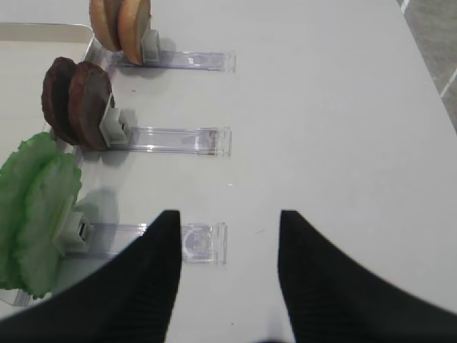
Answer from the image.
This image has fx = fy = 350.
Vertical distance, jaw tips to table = 20.4 cm
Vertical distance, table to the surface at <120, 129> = 2.7 cm
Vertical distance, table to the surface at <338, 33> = 0.0 cm
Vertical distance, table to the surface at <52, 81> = 9.1 cm
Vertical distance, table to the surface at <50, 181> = 8.6 cm
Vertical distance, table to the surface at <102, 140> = 2.4 cm
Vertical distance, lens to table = 31.8 cm
